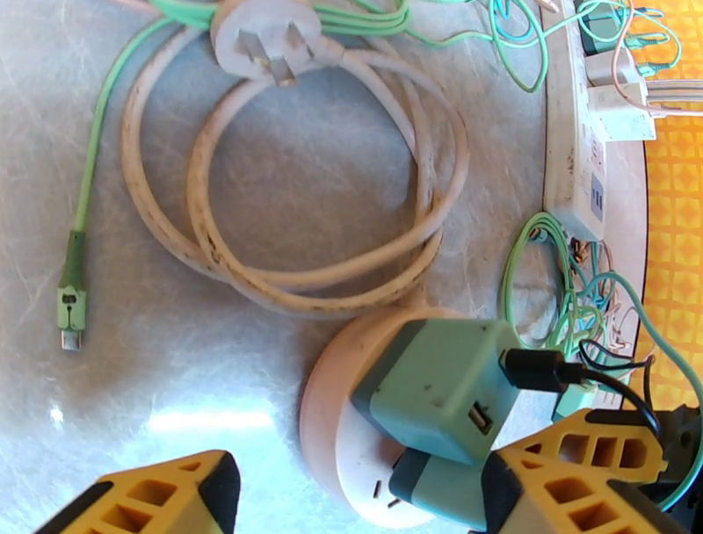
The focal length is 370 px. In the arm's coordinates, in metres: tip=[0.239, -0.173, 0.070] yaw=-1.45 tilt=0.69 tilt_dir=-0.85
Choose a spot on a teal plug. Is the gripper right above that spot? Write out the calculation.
Teal plug: at (438, 386)
Spot straight below the gripper: (272, 390)
Error right in the picture: about 0.023 m
Error up in the picture: about 0.018 m
Picture right, in the arm's axes = (cos(yaw), sin(yaw)) = (cos(-1.45), sin(-1.45)) = (0.121, -0.993)
Picture up, in the arm's axes = (-sin(yaw), cos(yaw)) = (0.993, 0.121)
Move = error right * picture right + error up * picture up = 0.023 * (0.121, -0.993) + 0.018 * (0.993, 0.121) = (0.021, -0.021) m
Goal = tip + move = (0.239, -0.173) + (0.021, -0.021) = (0.260, -0.194) m
Length of the move = sqrt(0.021^2 + (-0.021)^2) = 0.030 m
Lined up (within 0.02 m)? 0.030 >= 0.02, so no
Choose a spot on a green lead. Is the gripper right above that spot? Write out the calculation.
Green lead: at (70, 304)
Spot straight below the gripper: (272, 390)
Error right in the picture: about -0.074 m
Error up in the picture: about 0.040 m
Picture right, in the arm's axes = (cos(yaw), sin(yaw)) = (cos(-1.45), sin(-1.45)) = (0.121, -0.993)
Picture up, in the arm's axes = (-sin(yaw), cos(yaw)) = (0.993, 0.121)
Move = error right * picture right + error up * picture up = -0.074 * (0.121, -0.993) + 0.040 * (0.993, 0.121) = (0.031, 0.078) m
Goal = tip + move = (0.239, -0.173) + (0.031, 0.078) = (0.270, -0.095) m
Length of the move = sqrt(0.031^2 + 0.078^2) = 0.084 m
Lined up (within 0.02 m)? 0.084 >= 0.02, so no
